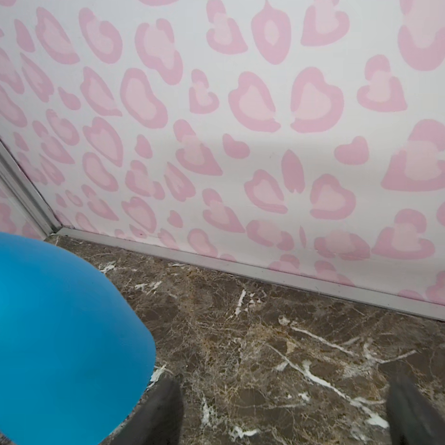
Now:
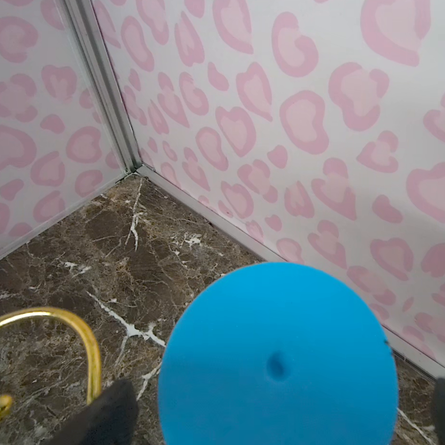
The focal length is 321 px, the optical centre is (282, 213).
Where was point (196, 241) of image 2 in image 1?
[110, 267]
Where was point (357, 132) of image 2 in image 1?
[178, 85]
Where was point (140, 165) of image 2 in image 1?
[60, 228]
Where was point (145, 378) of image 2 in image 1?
hidden
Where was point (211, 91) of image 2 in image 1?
[72, 115]
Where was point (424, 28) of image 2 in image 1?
out of view
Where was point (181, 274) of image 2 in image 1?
hidden
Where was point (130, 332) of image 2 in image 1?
hidden
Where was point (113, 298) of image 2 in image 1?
hidden
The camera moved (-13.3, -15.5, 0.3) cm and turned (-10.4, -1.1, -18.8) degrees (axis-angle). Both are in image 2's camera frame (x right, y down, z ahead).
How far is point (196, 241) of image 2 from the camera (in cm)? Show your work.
In image 1: (110, 267)
Lens distortion: small
Corrected for the turn = (110, 267) rotated by (10.4, 1.1, 18.8) degrees = (119, 152)
Disparity in y = 152 - 241 = -89 px
Pixels from centre = 152 - 213 = -61 px
Depth = (focal length · move down - pixels from centre · move ahead) / disparity = (321 · (-15.5) - (-61) · 0.3) / (-89) = (-4975.5 - (-18.3)) / (-89) = -4957.2 / (-89) = 55.7 cm
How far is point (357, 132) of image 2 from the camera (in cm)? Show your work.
In image 1: (178, 85)
Lens distortion: small, but non-square pixels can throw off triangulation
Depth by eye ≈ 34.1 cm
